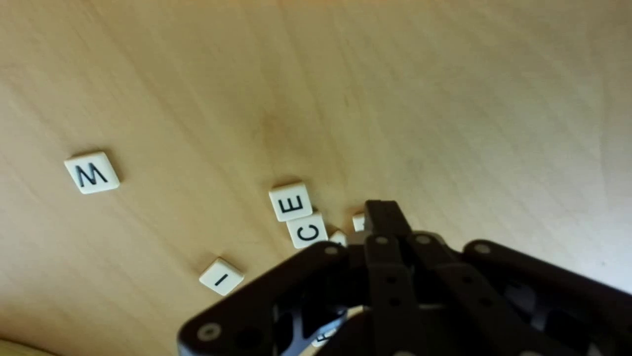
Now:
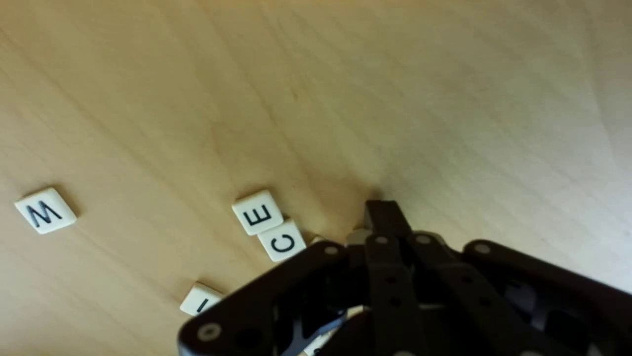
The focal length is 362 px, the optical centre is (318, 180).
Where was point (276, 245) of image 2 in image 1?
[302, 233]
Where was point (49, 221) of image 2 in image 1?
[94, 183]
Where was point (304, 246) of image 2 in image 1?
[324, 238]
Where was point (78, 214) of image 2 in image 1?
[122, 181]
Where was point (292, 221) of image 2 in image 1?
[320, 214]
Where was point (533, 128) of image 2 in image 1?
[544, 161]
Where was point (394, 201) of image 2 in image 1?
moved
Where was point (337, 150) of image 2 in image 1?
[373, 156]
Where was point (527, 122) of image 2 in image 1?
[540, 155]
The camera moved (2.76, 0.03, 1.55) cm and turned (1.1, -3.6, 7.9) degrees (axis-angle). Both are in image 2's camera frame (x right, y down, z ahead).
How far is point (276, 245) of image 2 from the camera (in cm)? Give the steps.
Same point in image 1: (302, 233)
Lens distortion: small
Corrected for the turn = (302, 233) rotated by (-1.1, 3.6, -7.9) degrees = (333, 240)
Disparity in x = 333 - 276 = 57 px
Pixels from centre = 333 - 318 = 15 px
Depth = (focal length * move right - pixels from centre * move ahead) / disparity = (362 * 2.76 - 15 * 1.55) / 57 = (999.12 - 23.25) / 57 = 975.87 / 57 = 17.1 cm
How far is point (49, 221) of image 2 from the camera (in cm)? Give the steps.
Same point in image 1: (94, 183)
Lens distortion: small
Corrected for the turn = (94, 183) rotated by (-1.1, 3.6, -7.9) degrees = (127, 218)
Disparity in x = 127 - 49 = 78 px
Pixels from centre = 127 - 318 = -191 px
Depth = (focal length * move right - pixels from centre * move ahead) / disparity = (362 * 2.76 - (-191) * 1.55) / 78 = (999.12 - (-296.05)) / 78 = 1295.17 / 78 = 16.6 cm
